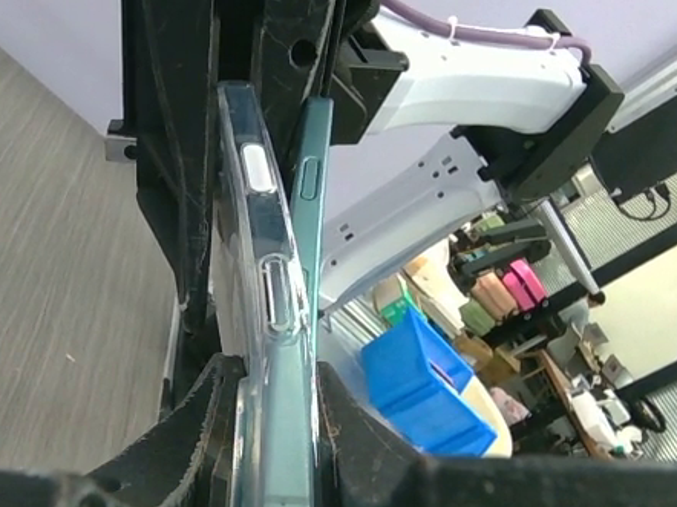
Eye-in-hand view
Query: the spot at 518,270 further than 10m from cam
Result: no
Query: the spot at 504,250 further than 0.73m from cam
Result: yes
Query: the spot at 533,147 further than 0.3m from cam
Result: yes
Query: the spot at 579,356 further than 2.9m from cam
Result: yes
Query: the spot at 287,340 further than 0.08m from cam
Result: yes
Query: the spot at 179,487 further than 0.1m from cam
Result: no
